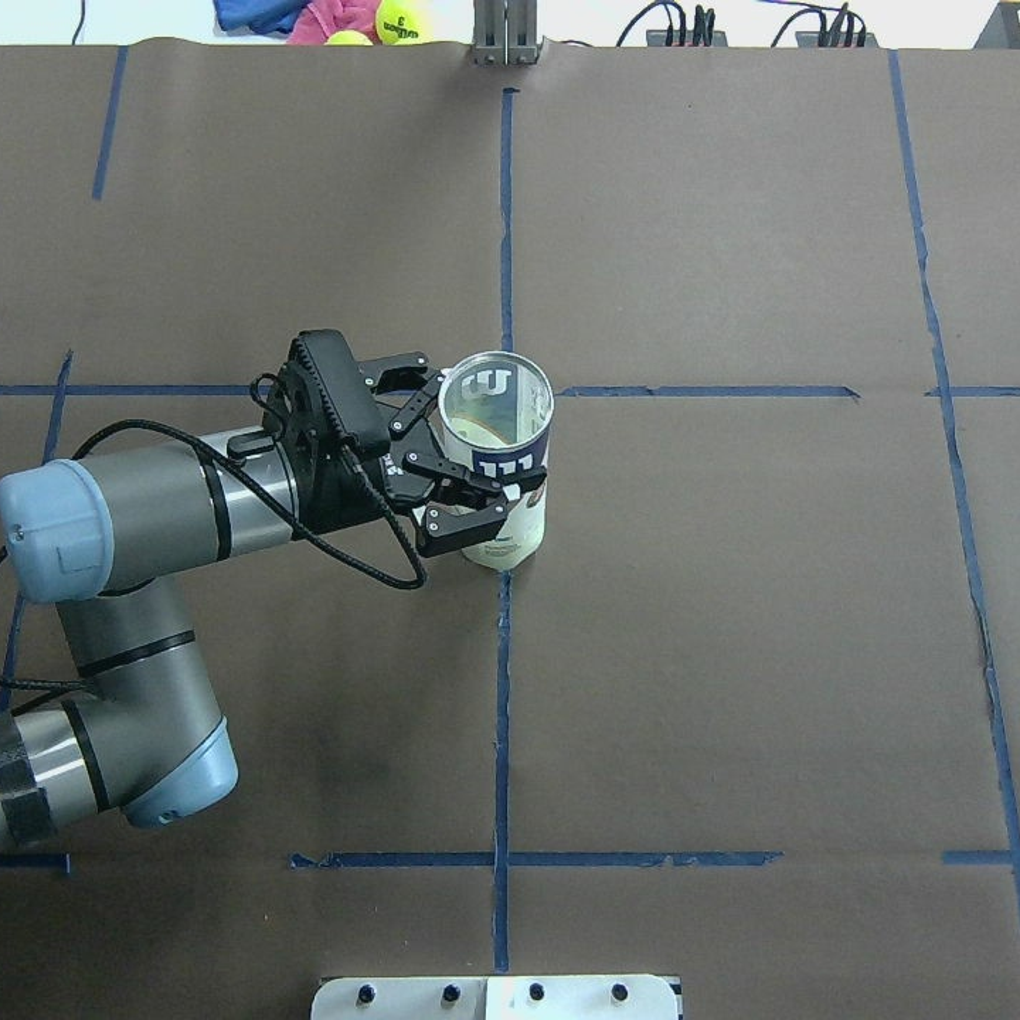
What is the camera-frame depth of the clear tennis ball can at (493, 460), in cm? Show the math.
Opposite edges: (442, 460), (544, 460)
True size: about 6.9 cm
Size in pixels = 544 - 442 = 102 px
Focal length: about 990 px
Depth = focal length * true size / size in pixels = 990 * 6.9 / 102 = 67.0 cm
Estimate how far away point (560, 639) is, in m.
0.820
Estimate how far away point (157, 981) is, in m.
0.722
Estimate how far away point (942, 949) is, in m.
0.735
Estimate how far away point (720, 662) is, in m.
0.815
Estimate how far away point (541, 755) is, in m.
0.787
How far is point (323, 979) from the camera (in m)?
0.718
